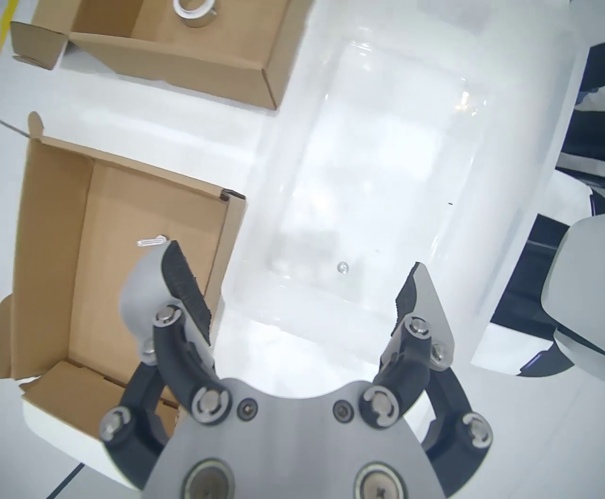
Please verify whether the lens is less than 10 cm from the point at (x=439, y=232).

No.

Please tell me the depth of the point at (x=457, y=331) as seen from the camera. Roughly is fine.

It's roughly 18 cm from the lens.

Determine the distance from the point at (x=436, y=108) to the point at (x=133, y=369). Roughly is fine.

My estimate is 49 cm.

